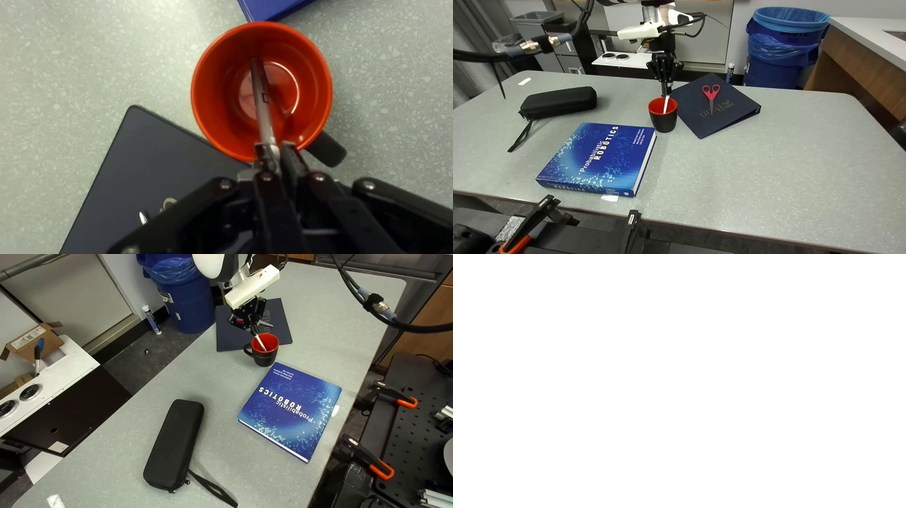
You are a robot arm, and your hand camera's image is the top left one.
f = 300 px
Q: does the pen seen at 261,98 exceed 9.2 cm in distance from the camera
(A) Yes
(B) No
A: A
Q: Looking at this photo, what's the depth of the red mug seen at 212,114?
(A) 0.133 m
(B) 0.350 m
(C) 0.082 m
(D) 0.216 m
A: D
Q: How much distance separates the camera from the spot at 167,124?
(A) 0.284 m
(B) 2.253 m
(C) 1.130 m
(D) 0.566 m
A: A
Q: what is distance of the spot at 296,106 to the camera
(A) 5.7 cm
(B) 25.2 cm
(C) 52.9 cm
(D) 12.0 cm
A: B
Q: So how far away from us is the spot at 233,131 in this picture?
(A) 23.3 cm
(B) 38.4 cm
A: A
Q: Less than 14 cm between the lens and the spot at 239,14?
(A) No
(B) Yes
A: A
